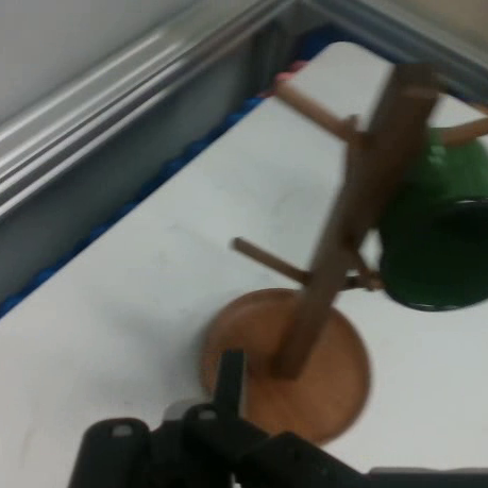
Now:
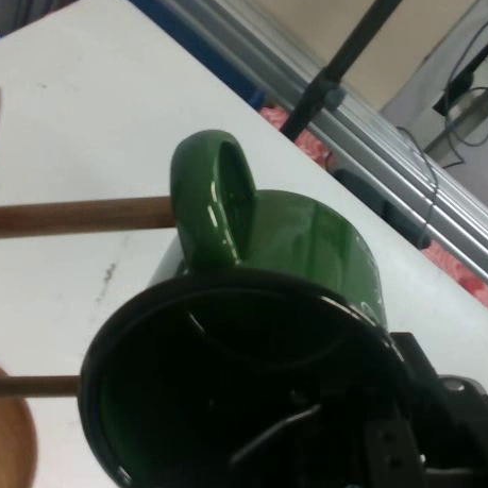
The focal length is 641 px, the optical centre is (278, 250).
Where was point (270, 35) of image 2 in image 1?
[467, 48]
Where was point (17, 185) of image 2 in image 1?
[312, 188]
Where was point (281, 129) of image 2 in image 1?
out of view
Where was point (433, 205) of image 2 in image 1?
out of view
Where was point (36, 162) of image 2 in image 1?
[320, 171]
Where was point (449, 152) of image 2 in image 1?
out of view
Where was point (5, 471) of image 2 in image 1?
[353, 372]
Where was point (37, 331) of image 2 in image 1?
hidden
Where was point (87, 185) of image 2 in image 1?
hidden
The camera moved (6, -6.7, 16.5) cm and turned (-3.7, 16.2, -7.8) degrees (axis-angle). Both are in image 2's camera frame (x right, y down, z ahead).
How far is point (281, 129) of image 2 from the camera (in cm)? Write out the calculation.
Same point in image 1: out of view, so can't triangulate
Depth ≈ 80.7 cm
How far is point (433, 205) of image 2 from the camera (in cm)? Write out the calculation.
Same point in image 1: out of view, so can't triangulate
Depth ≈ 87.9 cm
